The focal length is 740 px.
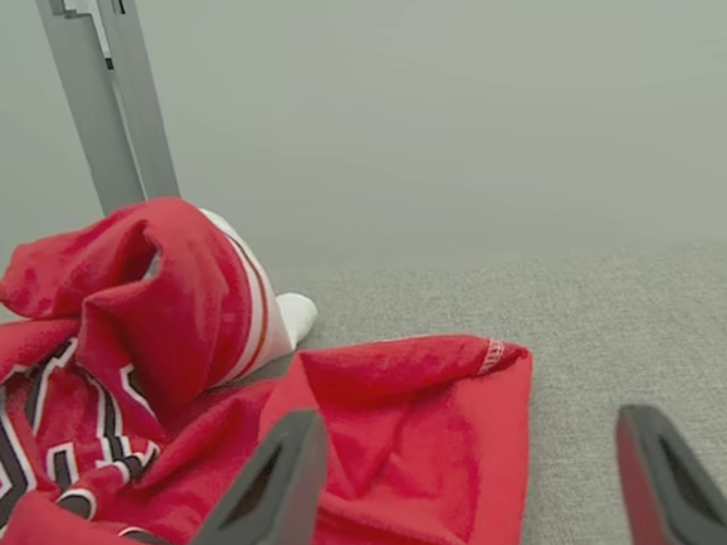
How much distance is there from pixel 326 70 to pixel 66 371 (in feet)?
1.528

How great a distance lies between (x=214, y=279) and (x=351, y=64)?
0.450 meters

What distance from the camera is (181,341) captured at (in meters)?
0.250

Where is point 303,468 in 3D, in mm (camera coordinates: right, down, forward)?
(-8, 26, 97)

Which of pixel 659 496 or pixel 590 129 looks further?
pixel 590 129

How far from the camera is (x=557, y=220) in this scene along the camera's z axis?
0.720m

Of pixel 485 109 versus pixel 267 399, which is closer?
pixel 267 399

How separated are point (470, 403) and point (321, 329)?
4.40 inches

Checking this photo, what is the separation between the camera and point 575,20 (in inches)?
25.32

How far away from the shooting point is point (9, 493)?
0.213 m

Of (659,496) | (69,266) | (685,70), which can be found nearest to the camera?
(659,496)

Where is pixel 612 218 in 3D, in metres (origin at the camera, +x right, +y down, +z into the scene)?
(0.247, -0.053, 0.719)

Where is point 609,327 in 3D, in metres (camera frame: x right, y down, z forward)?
(0.117, 0.026, 0.340)

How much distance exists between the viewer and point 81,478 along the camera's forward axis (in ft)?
0.760

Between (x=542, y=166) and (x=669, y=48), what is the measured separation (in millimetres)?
147

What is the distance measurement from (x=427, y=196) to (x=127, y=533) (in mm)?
535

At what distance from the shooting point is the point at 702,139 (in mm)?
682

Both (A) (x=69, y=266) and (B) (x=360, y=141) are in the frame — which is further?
(B) (x=360, y=141)

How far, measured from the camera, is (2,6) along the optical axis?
2.174 ft

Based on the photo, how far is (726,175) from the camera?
69.7 cm

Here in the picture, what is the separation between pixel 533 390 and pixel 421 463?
6.8 cm

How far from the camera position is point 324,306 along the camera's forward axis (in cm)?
38.4

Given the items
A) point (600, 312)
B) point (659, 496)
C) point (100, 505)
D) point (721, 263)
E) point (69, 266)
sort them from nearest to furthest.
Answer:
point (659, 496) → point (100, 505) → point (69, 266) → point (600, 312) → point (721, 263)
